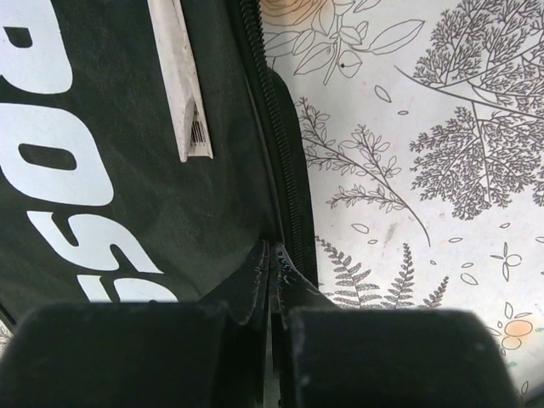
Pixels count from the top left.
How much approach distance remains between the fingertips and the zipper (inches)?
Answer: 1.5in
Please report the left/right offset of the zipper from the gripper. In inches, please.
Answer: 0.3in left
